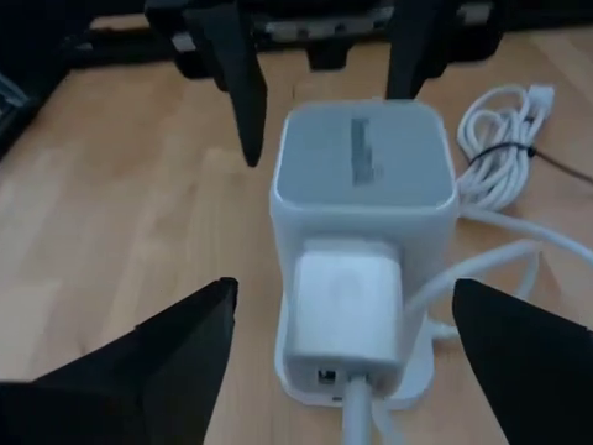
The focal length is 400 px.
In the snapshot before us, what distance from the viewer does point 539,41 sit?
0.50 metres

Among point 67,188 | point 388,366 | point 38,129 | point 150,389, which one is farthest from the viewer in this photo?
point 38,129

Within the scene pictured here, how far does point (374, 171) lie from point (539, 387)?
0.08m

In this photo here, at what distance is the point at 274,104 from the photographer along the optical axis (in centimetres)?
44.2

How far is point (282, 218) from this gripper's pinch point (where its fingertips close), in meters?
0.03

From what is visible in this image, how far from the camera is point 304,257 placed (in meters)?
0.12

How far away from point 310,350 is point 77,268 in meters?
0.26

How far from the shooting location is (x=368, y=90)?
447mm

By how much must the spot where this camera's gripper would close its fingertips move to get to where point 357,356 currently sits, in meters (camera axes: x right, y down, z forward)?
(0.004, 0.016, -0.002)

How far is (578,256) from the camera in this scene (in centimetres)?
27.5

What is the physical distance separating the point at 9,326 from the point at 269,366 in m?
0.18

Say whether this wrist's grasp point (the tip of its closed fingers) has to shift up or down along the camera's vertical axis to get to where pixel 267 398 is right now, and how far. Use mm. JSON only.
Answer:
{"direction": "down", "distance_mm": 81}

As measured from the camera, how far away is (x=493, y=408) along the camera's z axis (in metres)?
0.09

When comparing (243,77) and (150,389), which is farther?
(243,77)

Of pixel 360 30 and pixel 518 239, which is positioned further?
pixel 518 239

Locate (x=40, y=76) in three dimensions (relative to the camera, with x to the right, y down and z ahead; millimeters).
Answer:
(-313, -179, 493)

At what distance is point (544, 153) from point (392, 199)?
0.31 m

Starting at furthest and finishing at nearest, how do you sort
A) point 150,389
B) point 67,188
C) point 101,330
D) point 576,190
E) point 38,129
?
1. point 38,129
2. point 67,188
3. point 576,190
4. point 101,330
5. point 150,389

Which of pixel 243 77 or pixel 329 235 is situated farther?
pixel 243 77

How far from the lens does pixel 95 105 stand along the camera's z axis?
1.541 ft

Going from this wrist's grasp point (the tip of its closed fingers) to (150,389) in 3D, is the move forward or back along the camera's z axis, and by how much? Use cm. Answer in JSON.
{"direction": "back", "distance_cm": 4.8}

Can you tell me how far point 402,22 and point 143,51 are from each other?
44.9 centimetres

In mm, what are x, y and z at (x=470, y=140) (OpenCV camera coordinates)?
(153, -72, 348)

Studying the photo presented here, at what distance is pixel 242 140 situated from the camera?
19.1cm

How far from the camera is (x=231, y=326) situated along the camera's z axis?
0.334 feet

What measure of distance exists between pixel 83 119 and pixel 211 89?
147 millimetres

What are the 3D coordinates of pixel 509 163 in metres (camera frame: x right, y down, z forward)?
(0.163, -0.045, 0.302)
